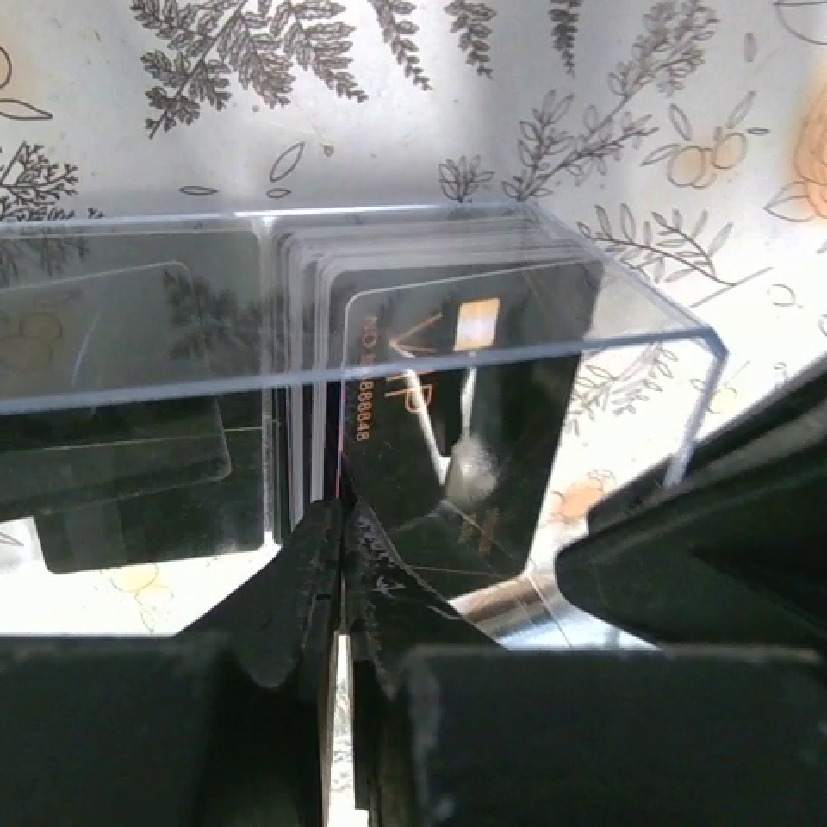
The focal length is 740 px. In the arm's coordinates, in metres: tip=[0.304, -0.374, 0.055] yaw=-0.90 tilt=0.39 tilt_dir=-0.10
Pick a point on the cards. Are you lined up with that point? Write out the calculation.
Cards: pixel (445, 414)
Spot straight below the gripper: (320, 466)
Gap right in the image ≈ 0.024 m
Gap up in the image ≈ 0.016 m
Image right, in the arm's axes = (cos(yaw), sin(yaw)) = (cos(-0.90), sin(-0.90)) = (0.622, -0.783)
Image up, in the arm's axes = (-sin(yaw), cos(yaw)) = (0.783, 0.622)
Move = gap right × image right + gap up × image up = 0.024 × (0.622, -0.783) + 0.016 × (0.783, 0.622) = (0.027, -0.009) m
New position = tip + move = (0.304, -0.374) + (0.027, -0.009) = (0.331, -0.383) m
Distance to move = √(0.027² + (-0.009)²) = 0.028 m
Lined up (within 0.02 m)? 0.028 ≥ 0.02, so no
